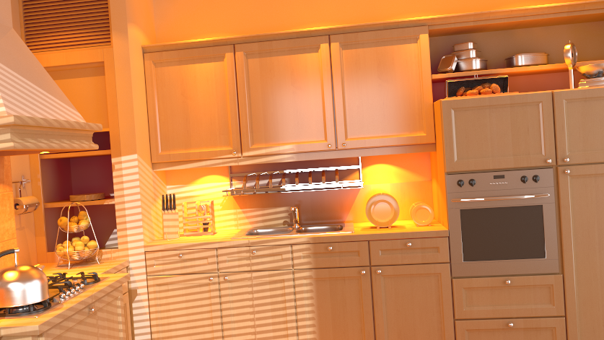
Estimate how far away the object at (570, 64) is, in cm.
371.2
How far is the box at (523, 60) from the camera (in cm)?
398.0
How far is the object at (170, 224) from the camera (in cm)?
414.9
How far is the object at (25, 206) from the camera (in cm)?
374.9
